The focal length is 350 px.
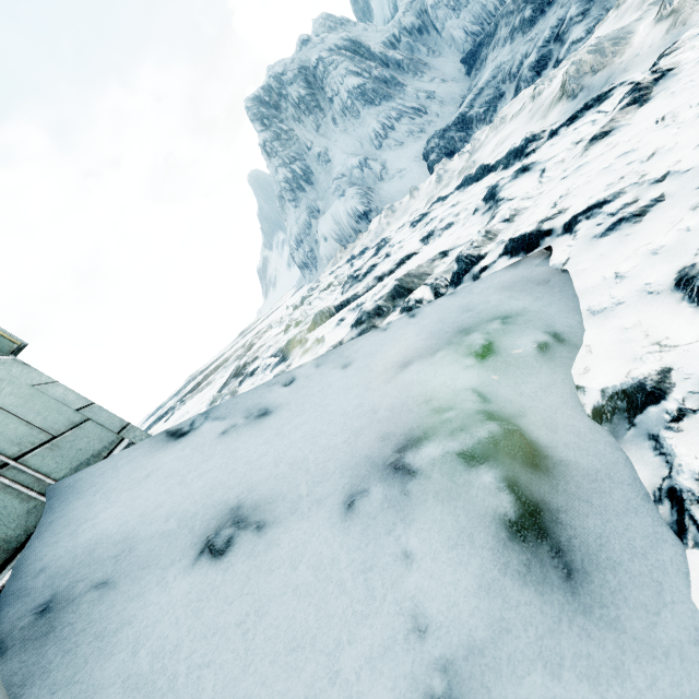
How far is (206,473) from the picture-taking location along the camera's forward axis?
5.10 feet

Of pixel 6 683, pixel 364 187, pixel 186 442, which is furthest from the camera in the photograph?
pixel 364 187

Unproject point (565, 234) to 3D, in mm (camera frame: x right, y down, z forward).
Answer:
(1461, -780, 2367)

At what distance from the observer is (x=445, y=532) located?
939 mm

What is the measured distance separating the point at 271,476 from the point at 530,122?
372 inches

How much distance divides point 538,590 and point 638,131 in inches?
174

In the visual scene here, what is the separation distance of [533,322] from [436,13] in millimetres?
27745

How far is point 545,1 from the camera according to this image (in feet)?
44.4

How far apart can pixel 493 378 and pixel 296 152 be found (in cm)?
2413

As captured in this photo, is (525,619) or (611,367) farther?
(611,367)

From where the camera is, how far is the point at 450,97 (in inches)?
752

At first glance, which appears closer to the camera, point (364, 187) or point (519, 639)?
point (519, 639)

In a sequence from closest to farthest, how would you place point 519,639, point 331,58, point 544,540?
point 519,639 → point 544,540 → point 331,58

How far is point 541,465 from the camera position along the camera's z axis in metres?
1.05

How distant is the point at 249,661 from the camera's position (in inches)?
34.4

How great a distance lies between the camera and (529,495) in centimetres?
96

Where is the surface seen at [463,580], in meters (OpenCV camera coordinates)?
(0.28, 0.57, 0.86)

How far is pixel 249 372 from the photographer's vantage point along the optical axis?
817 centimetres

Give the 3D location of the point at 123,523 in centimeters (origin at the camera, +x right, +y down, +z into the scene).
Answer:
(-93, 72, 144)

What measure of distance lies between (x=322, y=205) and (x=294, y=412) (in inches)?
838

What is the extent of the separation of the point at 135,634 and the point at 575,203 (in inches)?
134

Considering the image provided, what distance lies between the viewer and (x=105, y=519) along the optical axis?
150 cm

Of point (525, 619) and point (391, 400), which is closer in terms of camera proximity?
point (525, 619)
